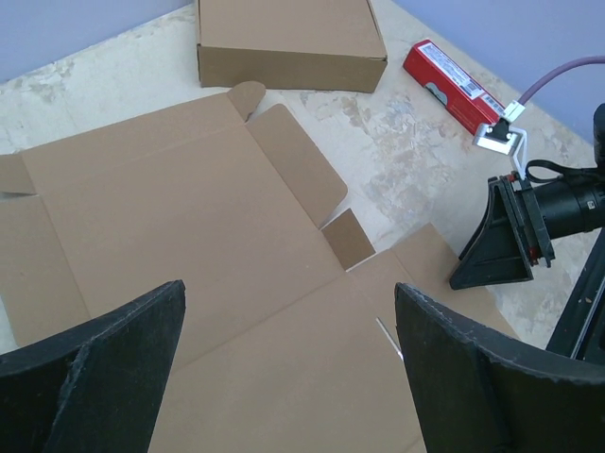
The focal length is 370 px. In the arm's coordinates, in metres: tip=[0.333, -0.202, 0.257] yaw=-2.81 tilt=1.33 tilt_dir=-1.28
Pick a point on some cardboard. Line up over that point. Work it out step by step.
Cardboard: at (206, 197)
Going straight down, the gripper lands at: (256, 368)
Gap right in the image ≈ -0.069 m
Gap up in the image ≈ 0.189 m
Image right, in the arm's axes = (cos(yaw), sin(yaw)) = (cos(-2.81), sin(-2.81)) = (-0.946, -0.326)
Image up, in the arm's axes = (-sin(yaw), cos(yaw)) = (0.326, -0.946)
Move = gap right × image right + gap up × image up = -0.069 × (-0.946, -0.326) + 0.189 × (0.326, -0.946) = (0.127, -0.156) m
Target = tip + move = (0.333, -0.202) + (0.127, -0.156) = (0.460, -0.358) m
Length of the move = √(0.127² + (-0.156)²) = 0.201 m
Lined up before moving (within 0.02 m)? 0.201 ≥ 0.02, so no
